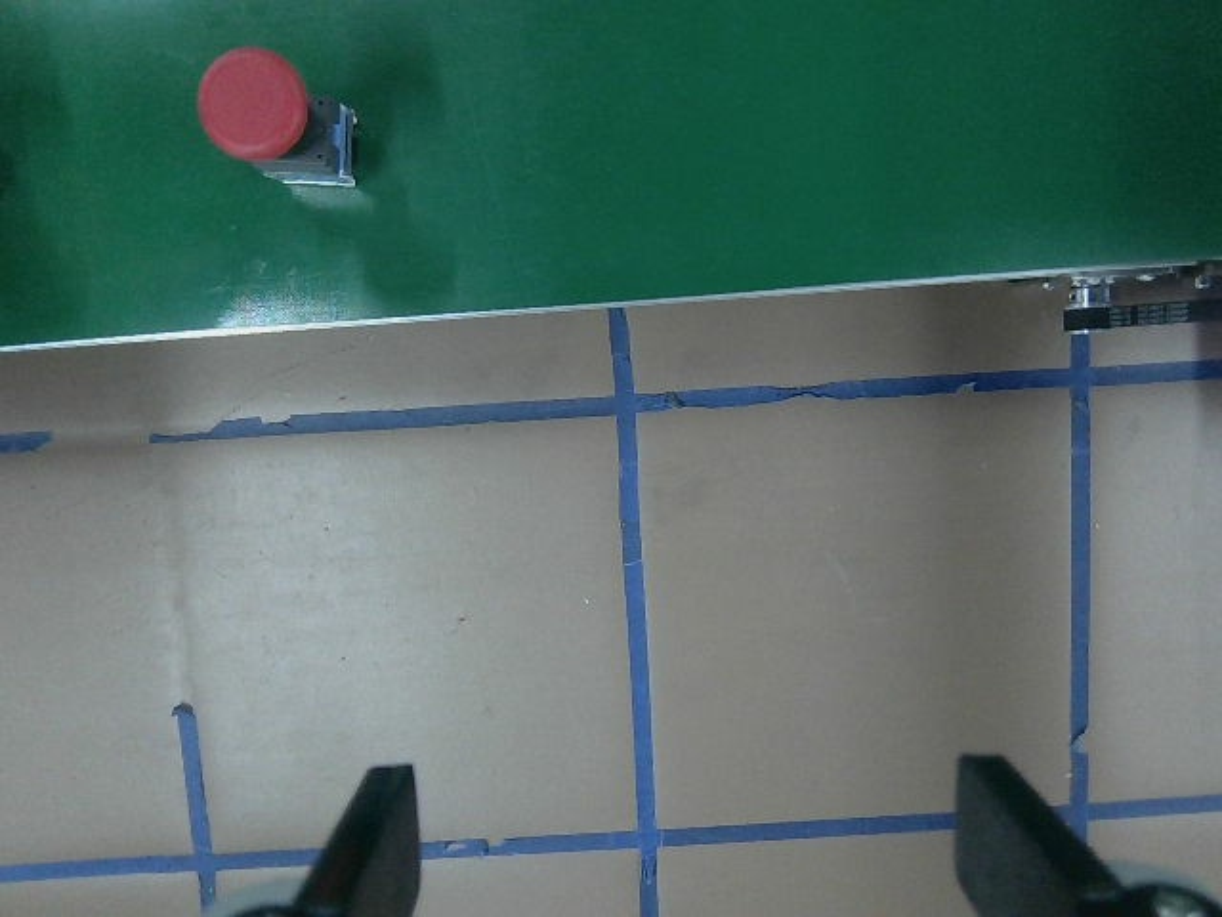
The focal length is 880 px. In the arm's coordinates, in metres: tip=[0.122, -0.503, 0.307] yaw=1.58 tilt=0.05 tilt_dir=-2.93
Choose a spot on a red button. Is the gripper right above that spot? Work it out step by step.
Red button: at (252, 100)
Going straight down, the gripper lands at: (645, 541)
Offset right in the image: about -0.140 m
Offset up in the image: about 0.181 m
Image right, in the arm's axes = (cos(yaw), sin(yaw)) = (cos(1.58), sin(1.58)) = (-0.009, 1.000)
Image up, in the arm's axes = (-sin(yaw), cos(yaw)) = (-1.000, -0.009)
Move = offset right * image right + offset up * image up = -0.140 * (-0.009, 1.000) + 0.181 * (-1.000, -0.009) = (-0.180, -0.142) m
Target = tip + move = (0.122, -0.503) + (-0.180, -0.142) = (-0.058, -0.645) m
Distance to move = sqrt((-0.180)^2 + (-0.142)^2) = 0.229 m
Lined up (within 0.02 m)? 0.229 >= 0.02, so no
